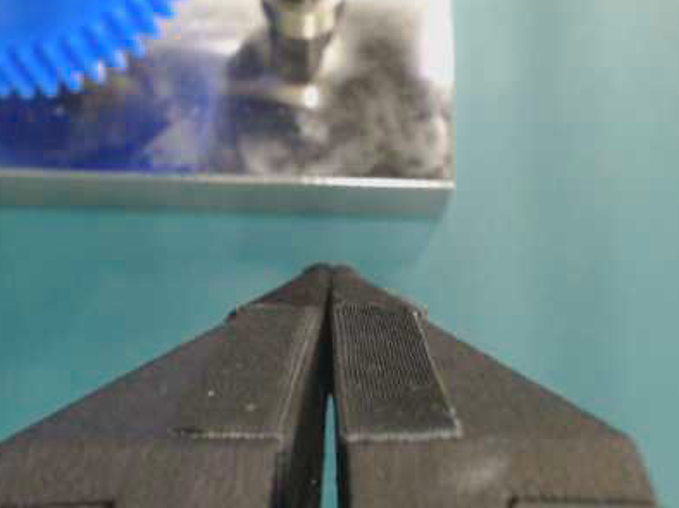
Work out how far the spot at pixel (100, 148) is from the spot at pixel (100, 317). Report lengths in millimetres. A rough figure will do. Roughly 43 millimetres
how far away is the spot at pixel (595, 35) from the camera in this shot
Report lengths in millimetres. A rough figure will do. Roughly 313 millimetres
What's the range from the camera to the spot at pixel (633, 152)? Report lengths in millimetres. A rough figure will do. Roughly 300 millimetres
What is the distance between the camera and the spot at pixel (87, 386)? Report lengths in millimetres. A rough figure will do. Roughly 272 millimetres
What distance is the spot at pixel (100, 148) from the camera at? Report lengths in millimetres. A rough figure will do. Roughly 273 millimetres
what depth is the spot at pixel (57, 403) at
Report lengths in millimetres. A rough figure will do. Roughly 271 millimetres
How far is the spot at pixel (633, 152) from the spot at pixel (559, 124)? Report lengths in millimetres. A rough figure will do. Roughly 22 millimetres
